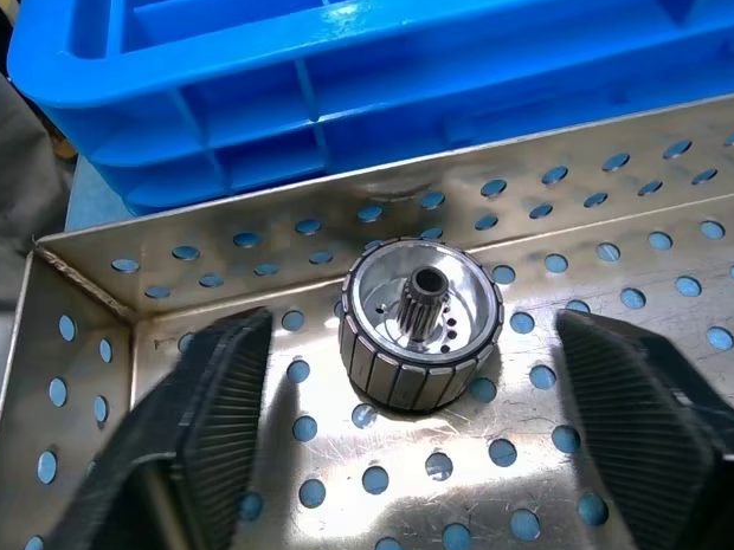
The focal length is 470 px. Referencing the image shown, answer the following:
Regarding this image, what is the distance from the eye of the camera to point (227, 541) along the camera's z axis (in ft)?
0.232

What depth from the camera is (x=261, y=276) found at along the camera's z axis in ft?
0.411

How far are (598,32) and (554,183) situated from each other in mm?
35

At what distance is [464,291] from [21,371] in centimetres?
9.1

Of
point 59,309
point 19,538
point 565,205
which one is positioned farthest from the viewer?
point 565,205

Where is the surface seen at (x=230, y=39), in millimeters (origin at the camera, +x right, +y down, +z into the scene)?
(-27, -46, 91)

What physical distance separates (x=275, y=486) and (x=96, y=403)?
1.84 inches

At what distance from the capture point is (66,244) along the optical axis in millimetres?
101

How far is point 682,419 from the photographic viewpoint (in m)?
0.065

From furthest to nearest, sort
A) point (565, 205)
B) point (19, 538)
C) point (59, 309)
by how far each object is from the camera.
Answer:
1. point (565, 205)
2. point (59, 309)
3. point (19, 538)

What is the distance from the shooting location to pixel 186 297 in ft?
0.412

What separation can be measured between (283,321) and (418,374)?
49mm

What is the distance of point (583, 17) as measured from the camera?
105mm

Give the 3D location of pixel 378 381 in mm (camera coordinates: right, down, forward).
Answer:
(2, 23, 99)

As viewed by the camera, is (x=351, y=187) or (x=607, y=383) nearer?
(x=607, y=383)

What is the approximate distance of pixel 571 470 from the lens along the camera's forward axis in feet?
0.347

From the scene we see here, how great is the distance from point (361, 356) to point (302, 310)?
1.46 inches

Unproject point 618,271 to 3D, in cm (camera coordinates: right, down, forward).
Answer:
(7.0, -0.1, 13.0)

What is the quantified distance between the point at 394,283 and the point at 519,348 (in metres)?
0.043

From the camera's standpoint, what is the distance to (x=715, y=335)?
0.121 meters

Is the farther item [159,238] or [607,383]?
[159,238]

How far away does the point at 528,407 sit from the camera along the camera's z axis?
0.372 feet

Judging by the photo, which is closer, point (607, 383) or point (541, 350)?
point (607, 383)
